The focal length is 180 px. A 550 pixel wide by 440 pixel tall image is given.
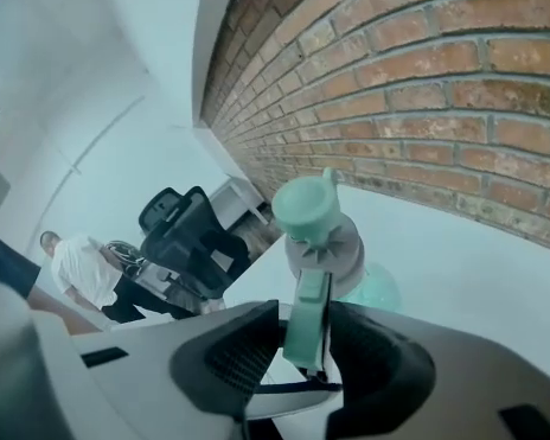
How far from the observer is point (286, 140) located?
0.758 meters

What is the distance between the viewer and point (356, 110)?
35.7 centimetres

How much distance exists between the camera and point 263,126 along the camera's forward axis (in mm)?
829

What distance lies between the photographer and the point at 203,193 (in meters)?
1.127

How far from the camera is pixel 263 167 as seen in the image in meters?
1.384

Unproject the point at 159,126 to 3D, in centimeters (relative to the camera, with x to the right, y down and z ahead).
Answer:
(-142.4, -110.3, 188.1)

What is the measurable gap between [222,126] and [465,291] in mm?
1763

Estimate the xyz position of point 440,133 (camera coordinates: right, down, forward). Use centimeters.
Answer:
(29.7, -16.2, 22.4)

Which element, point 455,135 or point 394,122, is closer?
point 455,135

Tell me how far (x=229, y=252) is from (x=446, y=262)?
119.4 cm

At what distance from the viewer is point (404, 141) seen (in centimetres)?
30.5

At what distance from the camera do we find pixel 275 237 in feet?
6.385

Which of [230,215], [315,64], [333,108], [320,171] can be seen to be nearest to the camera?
[315,64]

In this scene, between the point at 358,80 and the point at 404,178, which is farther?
the point at 404,178

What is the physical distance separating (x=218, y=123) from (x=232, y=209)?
4.129 ft

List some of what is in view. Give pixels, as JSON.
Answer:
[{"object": "mint knob", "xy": [309, 209]}]

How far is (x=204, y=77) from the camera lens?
0.779m

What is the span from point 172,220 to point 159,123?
5.563 ft
